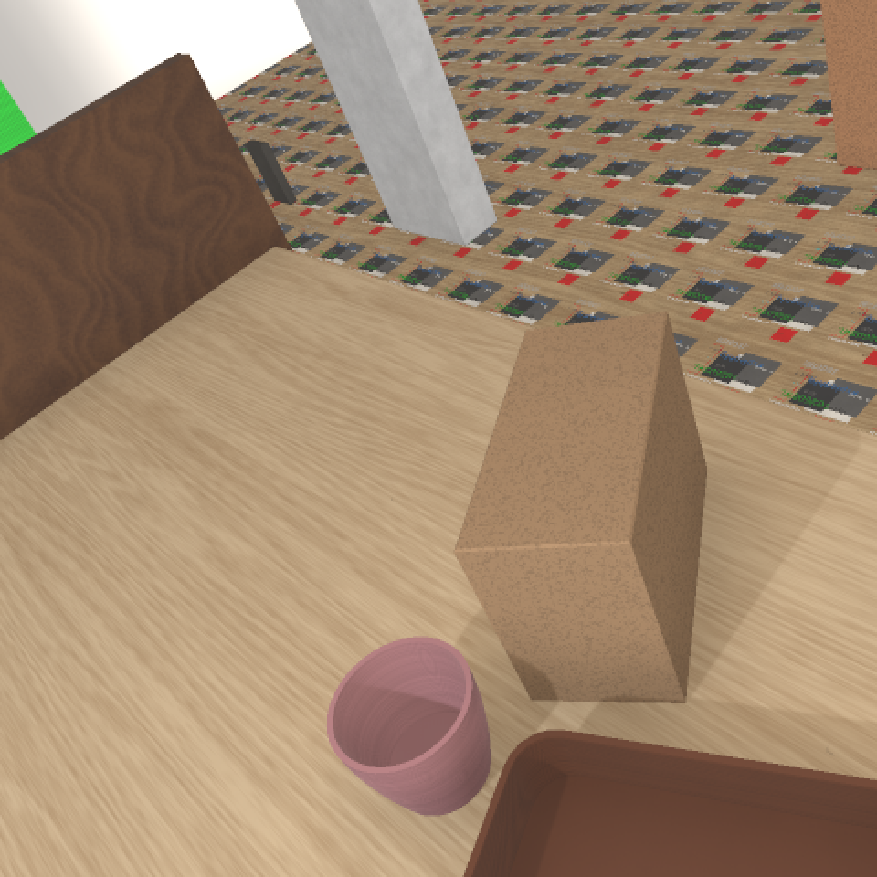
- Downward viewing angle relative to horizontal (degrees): 36 degrees
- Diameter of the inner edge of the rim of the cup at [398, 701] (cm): 5.1 cm
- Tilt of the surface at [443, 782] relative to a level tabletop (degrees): 81 degrees
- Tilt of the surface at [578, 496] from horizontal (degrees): 0 degrees
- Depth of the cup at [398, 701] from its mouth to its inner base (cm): 3.8 cm
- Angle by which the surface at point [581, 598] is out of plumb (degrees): 0 degrees
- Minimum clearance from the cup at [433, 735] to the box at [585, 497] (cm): 1.4 cm
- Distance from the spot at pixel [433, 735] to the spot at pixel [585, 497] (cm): 12.1 cm
